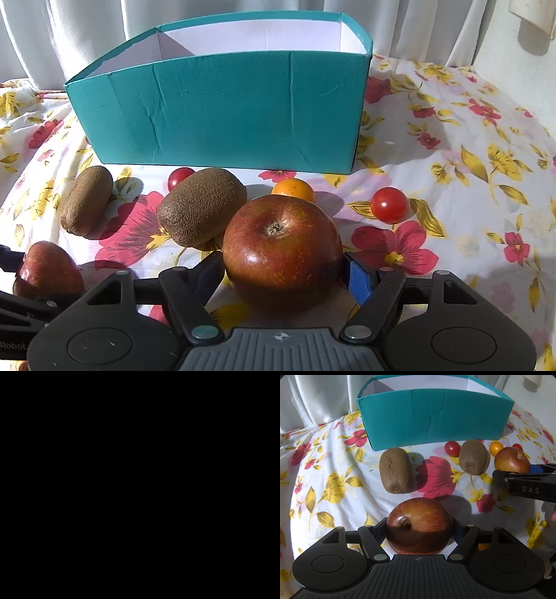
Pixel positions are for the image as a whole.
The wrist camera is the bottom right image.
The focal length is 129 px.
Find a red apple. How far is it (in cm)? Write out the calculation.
Position in the image: (419, 521)
Endpoints: (387, 526), (453, 526)
Size in the image = 453 - 387 = 66 px
Real size ≈ 6.0 cm
Distance from the camera = focal length × real size / size in the image = 129 × 6.0 / 66 = 11.7 cm
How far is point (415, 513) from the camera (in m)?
0.11
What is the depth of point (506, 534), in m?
0.07
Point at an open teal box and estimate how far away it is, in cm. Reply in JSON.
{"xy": [435, 418], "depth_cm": 18.2}
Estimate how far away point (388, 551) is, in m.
0.14
